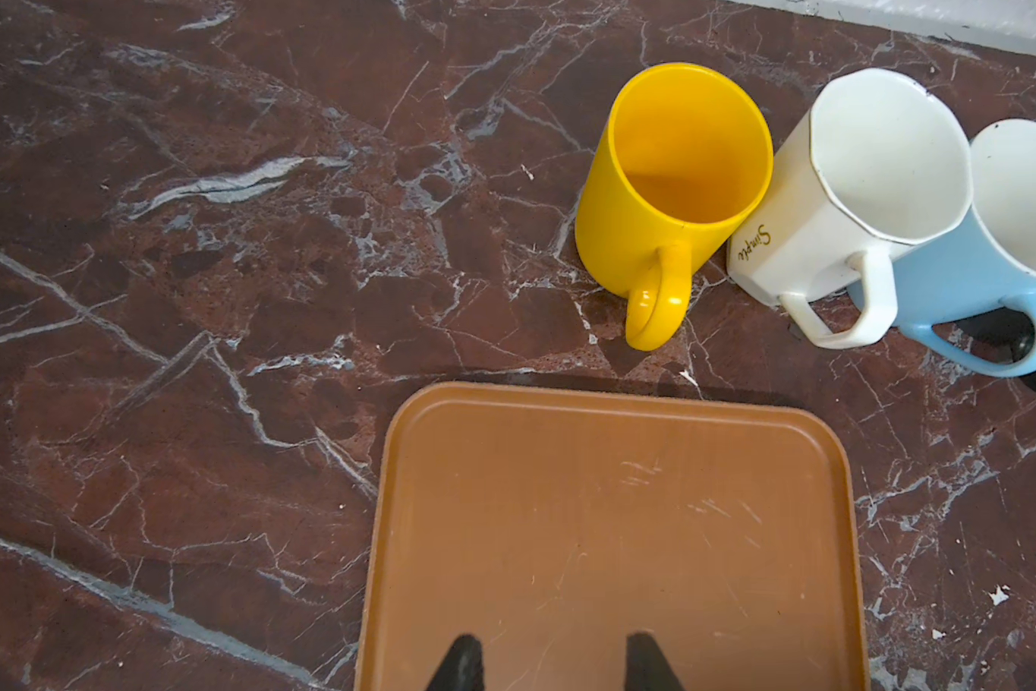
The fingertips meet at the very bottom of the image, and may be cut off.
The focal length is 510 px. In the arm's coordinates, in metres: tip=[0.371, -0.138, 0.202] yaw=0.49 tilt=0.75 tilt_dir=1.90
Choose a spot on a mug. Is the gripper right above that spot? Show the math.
Mug: pixel (681, 171)
Spot straight below the gripper: (497, 577)
Error right in the picture ≈ 0.101 m
Error up in the picture ≈ 0.211 m
Picture right, in the arm's axes = (cos(yaw), sin(yaw)) = (cos(0.49), sin(0.49)) = (0.882, 0.471)
Picture up, in the arm's axes = (-sin(yaw), cos(yaw)) = (-0.471, 0.882)
Move = error right × picture right + error up × picture up = 0.101 × (0.882, 0.471) + 0.211 × (-0.471, 0.882) = (-0.010, 0.234) m
Target = tip + move = (0.371, -0.138) + (-0.010, 0.234) = (0.361, 0.096) m
Distance to move = √((-0.010)² + 0.234²) = 0.234 m
Lined up (within 0.02 m)? 0.234 ≥ 0.02, so no
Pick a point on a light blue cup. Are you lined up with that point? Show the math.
Light blue cup: pixel (1030, 241)
Spot straight below the gripper: (497, 577)
Error right in the picture ≈ 0.283 m
Error up in the picture ≈ 0.162 m
Picture right, in the arm's axes = (cos(yaw), sin(yaw)) = (cos(0.49), sin(0.49)) = (0.882, 0.471)
Picture up, in the arm's axes = (-sin(yaw), cos(yaw)) = (-0.471, 0.882)
Move = error right × picture right + error up × picture up = 0.283 × (0.882, 0.471) + 0.162 × (-0.471, 0.882) = (0.173, 0.276) m
Target = tip + move = (0.371, -0.138) + (0.173, 0.276) = (0.544, 0.138) m
Distance to move = √(0.173² + 0.276²) = 0.326 m
Lined up (within 0.02 m)? 0.326 ≥ 0.02, so no
